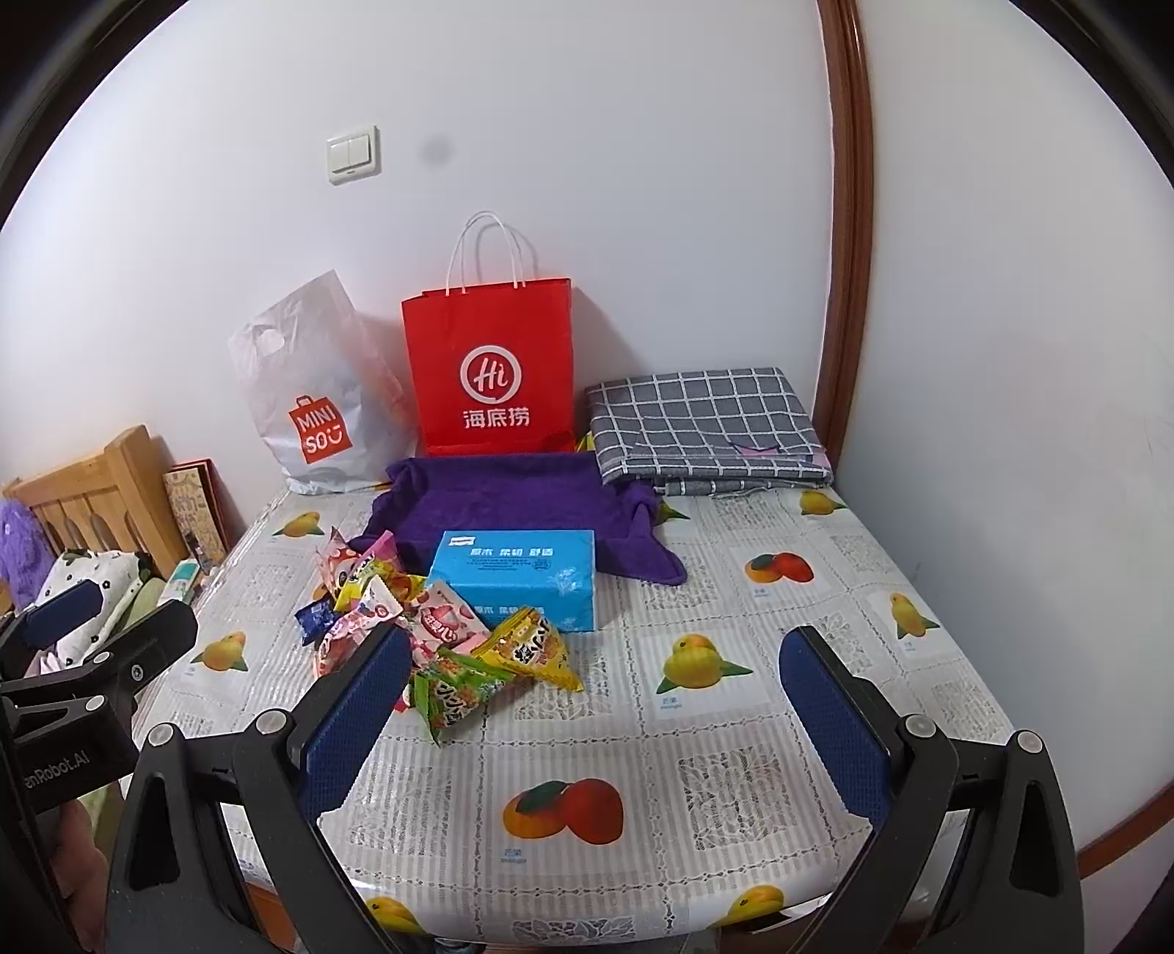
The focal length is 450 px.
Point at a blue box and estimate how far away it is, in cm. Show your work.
Pixel: (499, 571)
Endpoints: (446, 581), (593, 581)
Size in pixels = 593 − 446 = 147 px
Real size ≈ 13.2 cm
Distance from the camera = focal length × real size / size in pixels = 450 × 13.2 / 147 = 40.4 cm
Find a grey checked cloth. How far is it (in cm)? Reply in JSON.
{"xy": [690, 432], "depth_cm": 65.0}
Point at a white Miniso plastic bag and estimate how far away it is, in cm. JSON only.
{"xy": [328, 405], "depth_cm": 54.8}
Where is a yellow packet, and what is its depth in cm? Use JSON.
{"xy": [523, 643], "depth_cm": 33.5}
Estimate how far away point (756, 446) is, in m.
0.634
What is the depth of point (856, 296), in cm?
61.6
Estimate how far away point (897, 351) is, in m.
0.568
